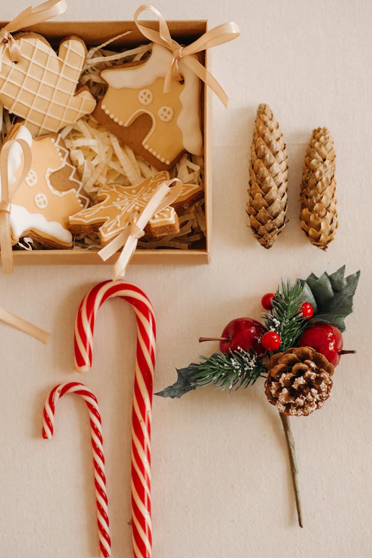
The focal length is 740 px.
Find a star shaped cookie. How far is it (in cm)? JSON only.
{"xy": [131, 205], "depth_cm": 52.0}
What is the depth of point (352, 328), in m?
0.565
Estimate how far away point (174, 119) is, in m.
0.536
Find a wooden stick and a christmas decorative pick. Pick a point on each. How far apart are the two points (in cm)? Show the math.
Wooden stick: at (292, 463), depth ~ 55.4 cm
Christmas decorative pick: at (283, 350), depth ~ 52.5 cm
Difference across the image ~ 8.8 cm
Depth difference = 55.4 - 52.5 = 2.9 cm
Straight-line distance = sqrt(difference across the image**2 + depth difference**2) = sqrt(8.8**2 + 2.9**2) = 9.3 cm
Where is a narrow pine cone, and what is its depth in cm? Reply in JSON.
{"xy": [268, 179], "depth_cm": 53.7}
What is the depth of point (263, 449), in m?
0.563
